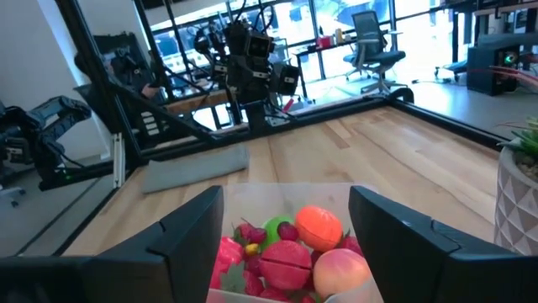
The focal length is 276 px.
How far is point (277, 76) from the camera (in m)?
0.56
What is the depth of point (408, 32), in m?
3.67
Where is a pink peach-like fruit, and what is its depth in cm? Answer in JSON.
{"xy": [340, 273], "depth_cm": 23.8}
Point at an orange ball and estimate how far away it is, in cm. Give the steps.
Location: (318, 226)
Opposite edges: (298, 210), (337, 244)
Span in the image = √((337 − 298)² + (244 − 210)²) = 52 px
Actual span ≈ 5.4 cm
Distance from the camera = focal length × actual span ÷ span in the image = 276 × 5.4 ÷ 52 = 28.7 cm
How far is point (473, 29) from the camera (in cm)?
328.3
